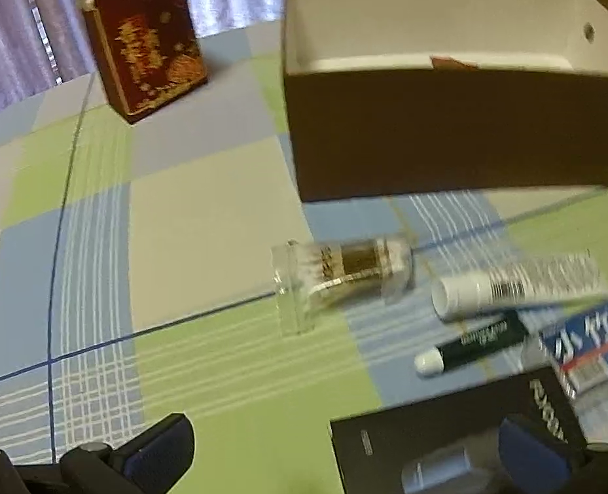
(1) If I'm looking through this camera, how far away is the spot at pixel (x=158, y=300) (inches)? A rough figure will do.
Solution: 13 inches.
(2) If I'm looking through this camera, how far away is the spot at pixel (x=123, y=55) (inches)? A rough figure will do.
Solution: 17 inches.
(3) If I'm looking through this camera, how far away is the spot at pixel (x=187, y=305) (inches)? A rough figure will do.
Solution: 13 inches.
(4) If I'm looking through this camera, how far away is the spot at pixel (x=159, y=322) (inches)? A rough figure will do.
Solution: 13 inches.
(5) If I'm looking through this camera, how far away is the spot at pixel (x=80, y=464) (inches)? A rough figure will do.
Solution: 3 inches.
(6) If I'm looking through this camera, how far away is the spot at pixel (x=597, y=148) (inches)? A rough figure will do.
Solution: 13 inches.
